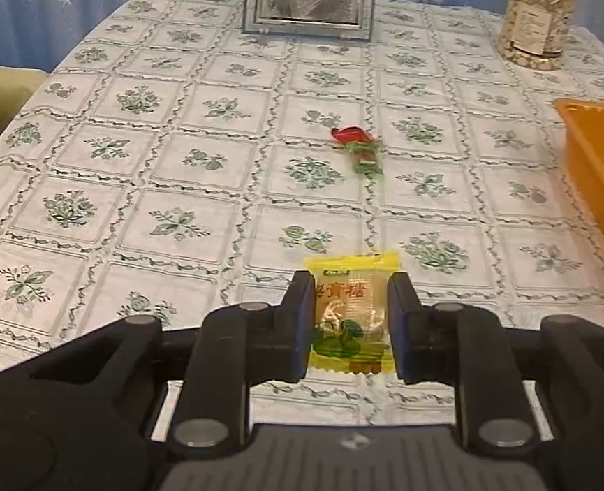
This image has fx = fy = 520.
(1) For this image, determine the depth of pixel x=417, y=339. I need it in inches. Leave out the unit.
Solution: 4.0
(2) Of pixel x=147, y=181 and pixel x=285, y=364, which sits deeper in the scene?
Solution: pixel x=147, y=181
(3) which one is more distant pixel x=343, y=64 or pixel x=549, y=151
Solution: pixel x=343, y=64
